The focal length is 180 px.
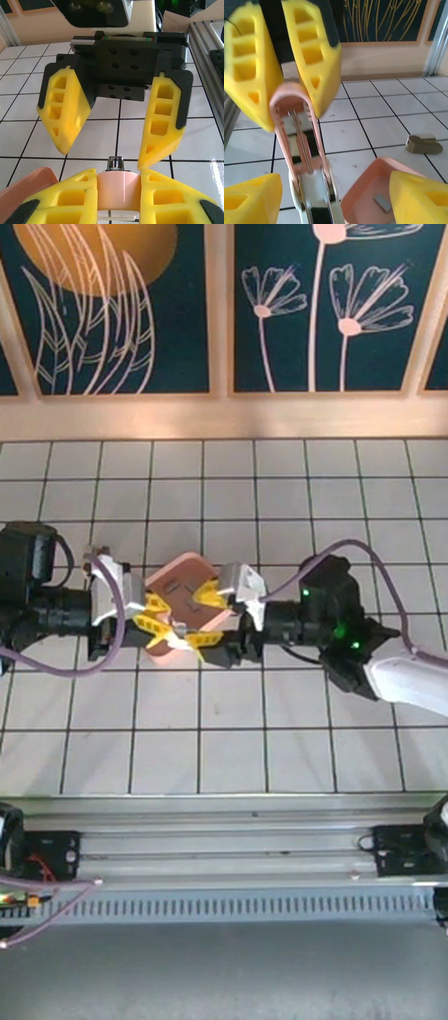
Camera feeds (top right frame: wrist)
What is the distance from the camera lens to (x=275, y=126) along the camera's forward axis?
0.301 feet

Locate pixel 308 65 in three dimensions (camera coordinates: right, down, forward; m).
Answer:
(-0.014, -0.024, 0.094)

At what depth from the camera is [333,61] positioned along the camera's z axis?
9.6 centimetres

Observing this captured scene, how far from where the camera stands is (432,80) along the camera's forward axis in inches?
26.04

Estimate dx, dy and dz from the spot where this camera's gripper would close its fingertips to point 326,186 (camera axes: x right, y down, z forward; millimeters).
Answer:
(-5, 11, 21)

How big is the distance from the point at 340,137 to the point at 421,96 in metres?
0.310

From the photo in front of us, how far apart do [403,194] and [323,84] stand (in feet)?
0.201

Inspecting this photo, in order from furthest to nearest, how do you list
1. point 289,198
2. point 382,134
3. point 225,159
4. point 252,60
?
point 382,134
point 225,159
point 289,198
point 252,60

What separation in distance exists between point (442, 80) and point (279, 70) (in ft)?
2.248

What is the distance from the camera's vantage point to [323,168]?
0.113 meters

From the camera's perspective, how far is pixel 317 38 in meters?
0.103

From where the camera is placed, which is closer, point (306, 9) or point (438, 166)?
point (306, 9)

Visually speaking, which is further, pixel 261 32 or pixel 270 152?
pixel 270 152

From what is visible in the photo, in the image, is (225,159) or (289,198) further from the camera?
(225,159)

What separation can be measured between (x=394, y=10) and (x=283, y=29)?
58.8cm

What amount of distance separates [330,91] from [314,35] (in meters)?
0.033

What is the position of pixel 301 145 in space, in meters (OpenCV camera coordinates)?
(-0.020, 0.019, 0.106)

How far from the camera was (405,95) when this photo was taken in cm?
56.9

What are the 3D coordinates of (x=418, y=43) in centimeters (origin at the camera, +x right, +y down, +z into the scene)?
(30.6, -25.2, 68.7)

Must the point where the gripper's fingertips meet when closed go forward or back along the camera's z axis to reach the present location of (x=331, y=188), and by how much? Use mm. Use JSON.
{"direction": "forward", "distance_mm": 21}

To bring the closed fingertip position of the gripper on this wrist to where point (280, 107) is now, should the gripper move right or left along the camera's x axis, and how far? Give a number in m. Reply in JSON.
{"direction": "left", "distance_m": 0.027}

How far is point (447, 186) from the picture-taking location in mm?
72

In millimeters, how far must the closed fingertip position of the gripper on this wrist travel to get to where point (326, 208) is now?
30

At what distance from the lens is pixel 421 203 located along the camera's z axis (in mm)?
61

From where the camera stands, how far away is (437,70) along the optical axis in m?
0.737

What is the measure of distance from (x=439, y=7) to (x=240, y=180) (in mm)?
763

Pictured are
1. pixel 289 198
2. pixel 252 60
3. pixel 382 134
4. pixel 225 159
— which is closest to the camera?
pixel 252 60
